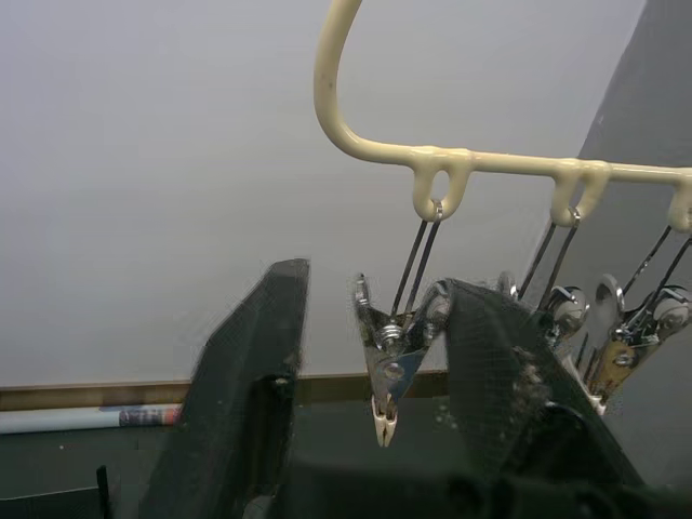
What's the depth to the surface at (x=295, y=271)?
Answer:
about 3.5 inches
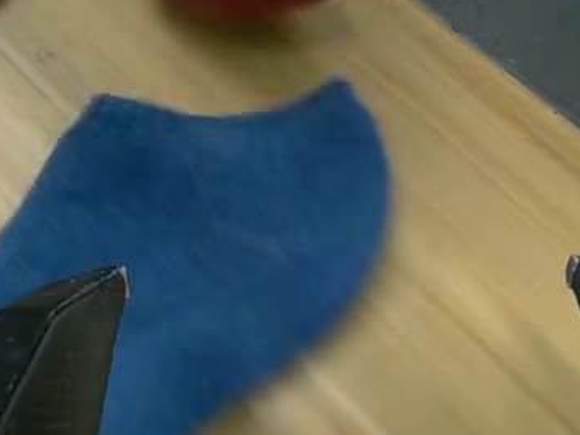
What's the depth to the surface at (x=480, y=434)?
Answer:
about 7.1 inches
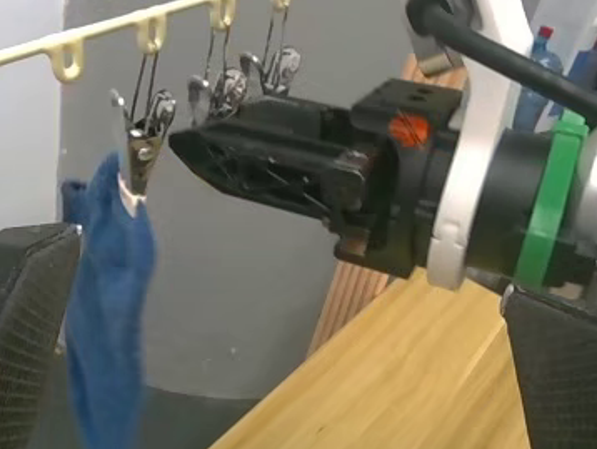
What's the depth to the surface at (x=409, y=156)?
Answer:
about 8.2 inches
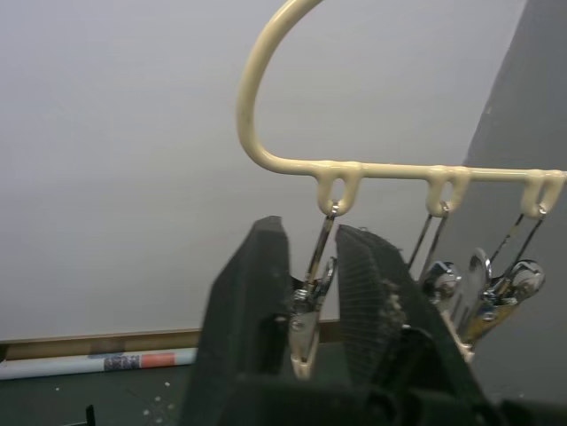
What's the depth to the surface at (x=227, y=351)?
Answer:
about 2.3 inches
